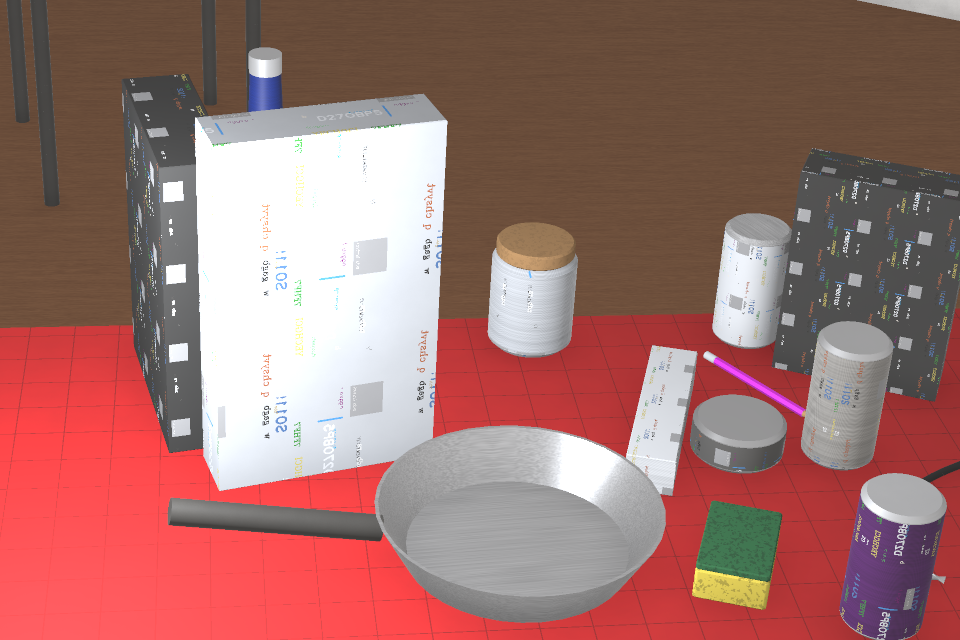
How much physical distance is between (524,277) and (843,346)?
317 millimetres

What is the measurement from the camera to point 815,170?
1766 mm

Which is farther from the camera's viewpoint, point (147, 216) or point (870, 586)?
point (147, 216)

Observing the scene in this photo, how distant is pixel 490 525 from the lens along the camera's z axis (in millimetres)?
1612

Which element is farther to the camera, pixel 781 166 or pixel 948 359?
pixel 781 166

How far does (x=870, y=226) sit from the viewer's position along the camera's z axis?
1.765m

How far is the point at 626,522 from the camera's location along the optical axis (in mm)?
1613

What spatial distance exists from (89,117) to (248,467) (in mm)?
2330

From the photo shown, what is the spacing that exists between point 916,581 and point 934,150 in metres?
2.554

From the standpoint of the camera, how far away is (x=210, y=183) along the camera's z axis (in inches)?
59.13

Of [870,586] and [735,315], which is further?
[735,315]

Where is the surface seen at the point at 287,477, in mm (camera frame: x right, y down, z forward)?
(-168, 137, 1660)

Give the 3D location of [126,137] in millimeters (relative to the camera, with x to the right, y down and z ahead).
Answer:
(-318, -164, 1715)

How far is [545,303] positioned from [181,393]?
0.371m

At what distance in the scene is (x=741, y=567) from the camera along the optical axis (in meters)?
1.527

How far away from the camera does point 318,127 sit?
1.518 metres

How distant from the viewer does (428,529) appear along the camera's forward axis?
160.2 cm
